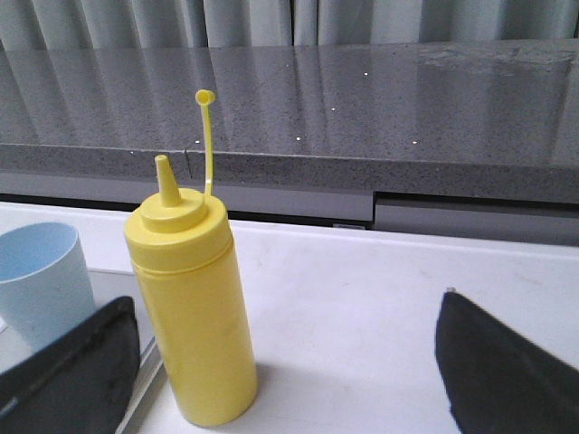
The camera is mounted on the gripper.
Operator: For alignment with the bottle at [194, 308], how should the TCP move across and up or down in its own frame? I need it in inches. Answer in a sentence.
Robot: Go 2.3 inches left and 3.2 inches down.
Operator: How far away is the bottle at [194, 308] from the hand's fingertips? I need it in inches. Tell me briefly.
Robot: 6.5 inches in a straight line.
